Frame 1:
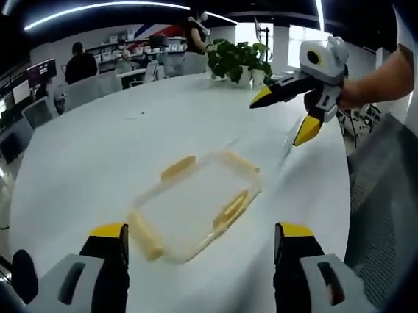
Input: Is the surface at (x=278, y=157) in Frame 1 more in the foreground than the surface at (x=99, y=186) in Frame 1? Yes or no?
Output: No.
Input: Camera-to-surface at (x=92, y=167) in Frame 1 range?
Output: About 252 millimetres from the camera.
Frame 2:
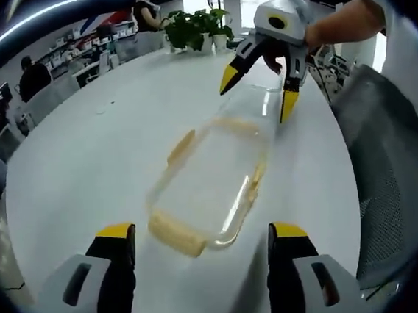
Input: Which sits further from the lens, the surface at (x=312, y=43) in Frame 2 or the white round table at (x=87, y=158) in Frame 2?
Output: That would be the white round table at (x=87, y=158) in Frame 2.
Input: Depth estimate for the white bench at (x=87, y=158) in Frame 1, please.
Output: I'd say 275 millimetres.
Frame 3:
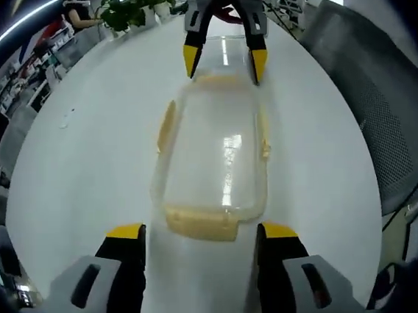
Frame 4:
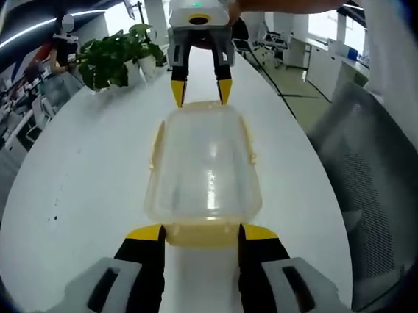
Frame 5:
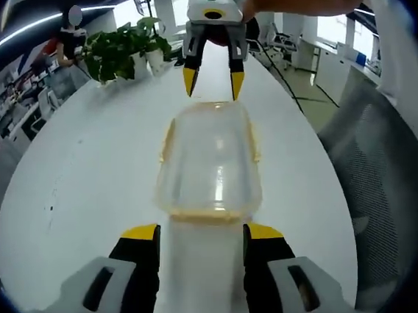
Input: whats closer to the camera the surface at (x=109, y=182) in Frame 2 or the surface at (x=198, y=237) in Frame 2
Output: The surface at (x=198, y=237) in Frame 2.
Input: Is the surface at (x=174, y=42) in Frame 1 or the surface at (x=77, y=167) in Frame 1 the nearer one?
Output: That would be the surface at (x=77, y=167) in Frame 1.
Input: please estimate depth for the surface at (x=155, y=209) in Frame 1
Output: Close to 189 millimetres.
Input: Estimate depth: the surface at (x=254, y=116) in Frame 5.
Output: It's 340 millimetres away.
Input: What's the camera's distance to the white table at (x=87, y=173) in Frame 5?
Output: Maybe 268 millimetres.
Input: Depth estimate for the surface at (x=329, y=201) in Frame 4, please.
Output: Estimated at 206 millimetres.
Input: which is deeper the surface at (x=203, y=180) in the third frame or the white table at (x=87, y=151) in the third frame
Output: It's the white table at (x=87, y=151) in the third frame.
